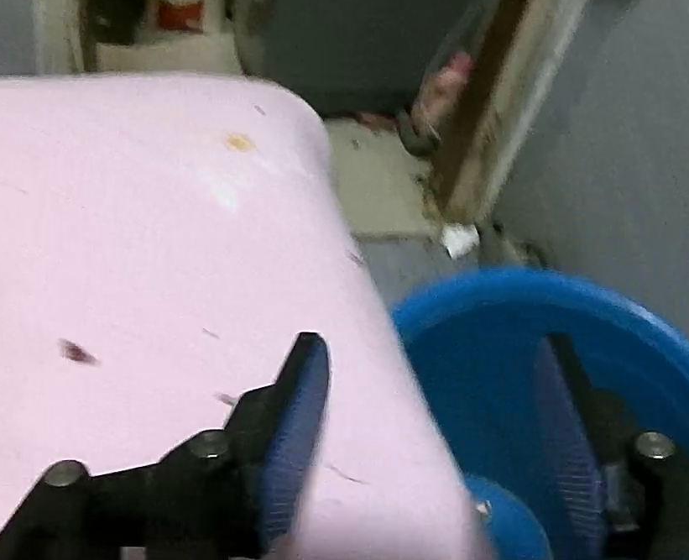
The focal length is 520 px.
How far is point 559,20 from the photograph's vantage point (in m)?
0.664

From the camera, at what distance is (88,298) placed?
0.160m

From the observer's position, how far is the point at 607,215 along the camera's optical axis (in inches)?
30.10

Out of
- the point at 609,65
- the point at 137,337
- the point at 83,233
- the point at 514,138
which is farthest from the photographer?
the point at 514,138

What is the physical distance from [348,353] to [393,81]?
1069 millimetres

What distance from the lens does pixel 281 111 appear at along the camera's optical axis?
25.7 centimetres

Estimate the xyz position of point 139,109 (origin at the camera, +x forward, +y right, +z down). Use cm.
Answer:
(23.6, -10.6, -8.1)

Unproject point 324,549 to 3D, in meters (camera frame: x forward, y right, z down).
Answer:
(0.121, -0.008, 0.070)

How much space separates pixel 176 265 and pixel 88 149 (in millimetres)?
86

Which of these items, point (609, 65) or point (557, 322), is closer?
point (557, 322)

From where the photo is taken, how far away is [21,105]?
22.6 centimetres

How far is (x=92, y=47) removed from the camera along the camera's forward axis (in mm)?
634

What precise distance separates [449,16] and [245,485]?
1140 mm

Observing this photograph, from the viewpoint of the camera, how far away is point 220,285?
0.173 m

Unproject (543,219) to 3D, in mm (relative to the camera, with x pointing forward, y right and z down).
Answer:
(924, 377, -111)

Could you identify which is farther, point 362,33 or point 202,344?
point 362,33

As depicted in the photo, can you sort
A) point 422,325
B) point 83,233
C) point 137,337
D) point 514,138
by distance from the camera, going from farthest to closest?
1. point 514,138
2. point 422,325
3. point 83,233
4. point 137,337

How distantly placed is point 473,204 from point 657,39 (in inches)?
18.30

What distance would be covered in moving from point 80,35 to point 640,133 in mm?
824

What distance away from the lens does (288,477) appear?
90 mm

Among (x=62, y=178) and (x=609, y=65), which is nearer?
(x=62, y=178)

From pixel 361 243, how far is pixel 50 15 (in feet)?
2.126

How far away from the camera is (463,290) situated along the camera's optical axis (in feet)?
1.091
